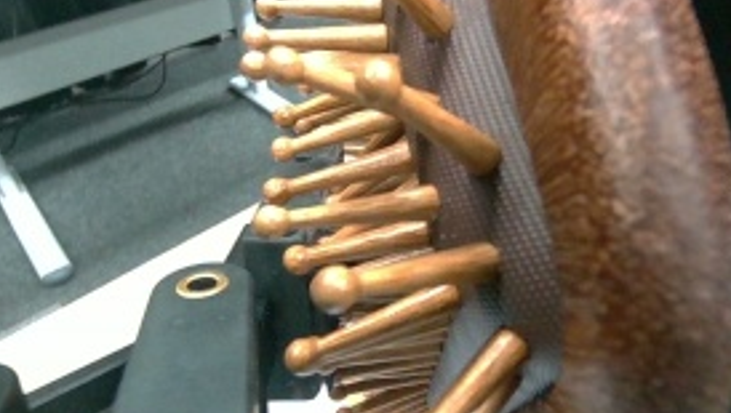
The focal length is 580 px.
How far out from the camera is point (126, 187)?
62.85 inches

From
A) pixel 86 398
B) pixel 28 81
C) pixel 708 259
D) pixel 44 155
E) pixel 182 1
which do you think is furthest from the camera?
pixel 44 155

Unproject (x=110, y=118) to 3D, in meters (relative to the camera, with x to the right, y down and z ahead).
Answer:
(-0.797, -0.277, 1.880)

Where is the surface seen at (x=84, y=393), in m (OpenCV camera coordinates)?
(-0.035, 0.023, 0.073)

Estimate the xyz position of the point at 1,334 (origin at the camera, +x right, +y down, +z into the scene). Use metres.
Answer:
(-0.745, 0.264, 1.232)

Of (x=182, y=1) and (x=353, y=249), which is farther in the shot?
(x=182, y=1)

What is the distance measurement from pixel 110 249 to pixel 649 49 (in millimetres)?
1506

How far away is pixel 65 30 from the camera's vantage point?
1471 millimetres

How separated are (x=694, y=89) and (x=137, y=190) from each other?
5.442 feet

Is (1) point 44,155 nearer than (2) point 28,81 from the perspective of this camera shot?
No

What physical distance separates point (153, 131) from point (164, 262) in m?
1.438

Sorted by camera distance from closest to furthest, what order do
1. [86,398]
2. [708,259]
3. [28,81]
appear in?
[708,259] < [86,398] < [28,81]

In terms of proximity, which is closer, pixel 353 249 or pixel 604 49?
pixel 604 49

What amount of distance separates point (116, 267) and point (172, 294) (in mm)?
1398

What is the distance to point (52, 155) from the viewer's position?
1730mm

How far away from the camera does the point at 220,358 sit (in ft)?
0.215

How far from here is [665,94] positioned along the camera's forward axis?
47 mm

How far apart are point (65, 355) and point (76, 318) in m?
0.036

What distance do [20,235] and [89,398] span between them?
60.49 inches

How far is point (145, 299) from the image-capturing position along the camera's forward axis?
0.456 metres

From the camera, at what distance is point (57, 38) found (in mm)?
1469

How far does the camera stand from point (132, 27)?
157.0cm

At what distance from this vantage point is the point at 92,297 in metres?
0.468
